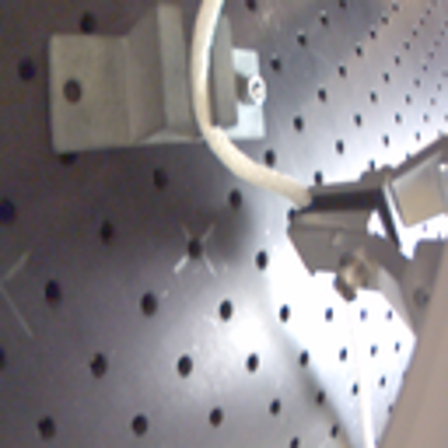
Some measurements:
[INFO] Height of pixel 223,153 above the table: 1.9 cm.
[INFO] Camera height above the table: 12.1 cm.
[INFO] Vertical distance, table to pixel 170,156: 0.0 cm.
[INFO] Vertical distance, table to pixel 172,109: 2.8 cm.
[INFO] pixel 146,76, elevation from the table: 1.8 cm.
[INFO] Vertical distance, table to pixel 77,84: 0.0 cm.
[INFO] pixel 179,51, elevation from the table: 2.8 cm.
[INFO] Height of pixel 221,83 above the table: 2.8 cm.
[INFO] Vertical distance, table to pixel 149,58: 2.1 cm.
